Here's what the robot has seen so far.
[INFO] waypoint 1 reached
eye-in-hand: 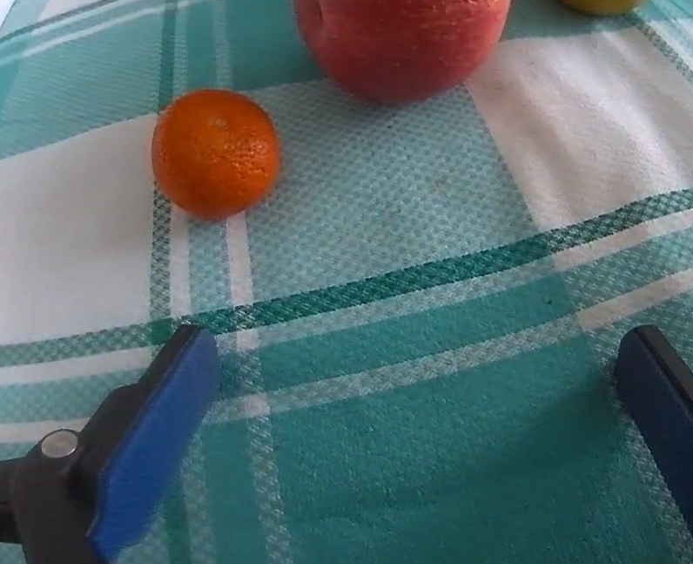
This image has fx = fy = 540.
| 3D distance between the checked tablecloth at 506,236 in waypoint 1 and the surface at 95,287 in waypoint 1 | 11.1 centimeters. |
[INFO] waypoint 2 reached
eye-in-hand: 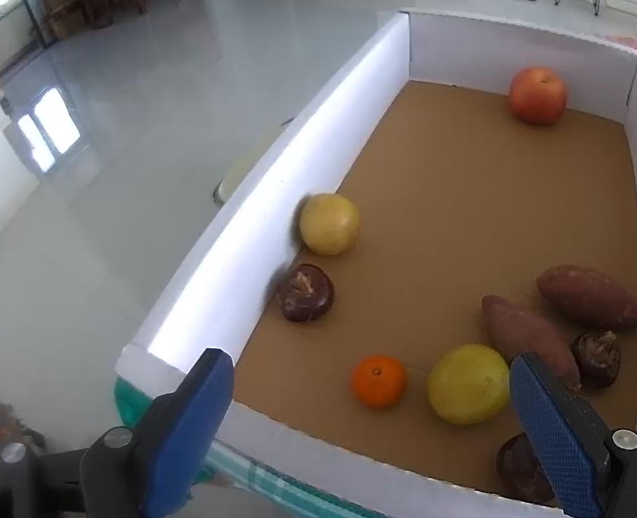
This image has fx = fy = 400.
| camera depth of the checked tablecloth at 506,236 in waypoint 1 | 13.1 centimeters. |
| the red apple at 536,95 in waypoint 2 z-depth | 35.0 centimeters. |
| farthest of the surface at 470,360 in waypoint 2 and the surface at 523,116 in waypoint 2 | The surface at 523,116 in waypoint 2. |
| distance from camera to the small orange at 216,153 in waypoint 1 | 12.6 centimeters. |
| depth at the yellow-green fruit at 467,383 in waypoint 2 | 20.1 centimeters. |
